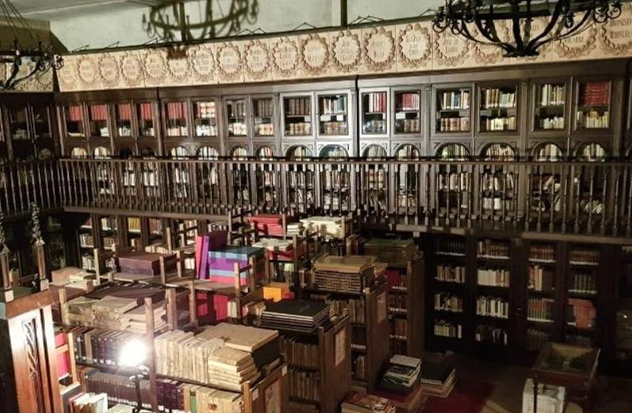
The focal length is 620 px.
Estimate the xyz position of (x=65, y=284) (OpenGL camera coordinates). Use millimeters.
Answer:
(-2401, -749, -5802)

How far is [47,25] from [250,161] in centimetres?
650

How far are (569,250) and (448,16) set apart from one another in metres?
4.15

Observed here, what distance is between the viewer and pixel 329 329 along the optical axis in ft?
16.0

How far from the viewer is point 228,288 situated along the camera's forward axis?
5299mm

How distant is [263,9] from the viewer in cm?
1056

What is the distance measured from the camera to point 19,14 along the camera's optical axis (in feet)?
36.6

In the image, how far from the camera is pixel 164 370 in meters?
4.36

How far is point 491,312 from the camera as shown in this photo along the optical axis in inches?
316

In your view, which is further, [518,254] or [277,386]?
[518,254]

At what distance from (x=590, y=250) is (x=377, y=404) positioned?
383 centimetres

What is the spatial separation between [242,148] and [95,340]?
18.9 feet

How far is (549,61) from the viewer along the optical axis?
25.6ft

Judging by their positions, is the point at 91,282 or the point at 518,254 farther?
the point at 518,254

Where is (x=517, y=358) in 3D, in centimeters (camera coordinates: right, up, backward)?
(257, -194, -787)

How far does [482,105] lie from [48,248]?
25.0ft

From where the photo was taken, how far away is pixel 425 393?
20.7ft

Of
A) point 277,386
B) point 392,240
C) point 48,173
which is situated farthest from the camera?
point 48,173

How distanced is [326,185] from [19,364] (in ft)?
20.8

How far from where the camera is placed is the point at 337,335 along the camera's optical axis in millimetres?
4982

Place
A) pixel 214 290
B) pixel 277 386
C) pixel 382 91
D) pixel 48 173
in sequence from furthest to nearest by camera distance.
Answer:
pixel 48 173 → pixel 382 91 → pixel 214 290 → pixel 277 386

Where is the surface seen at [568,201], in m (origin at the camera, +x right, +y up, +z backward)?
(3.12, 0.06, -7.72)

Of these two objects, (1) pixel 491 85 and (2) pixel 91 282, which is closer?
(2) pixel 91 282
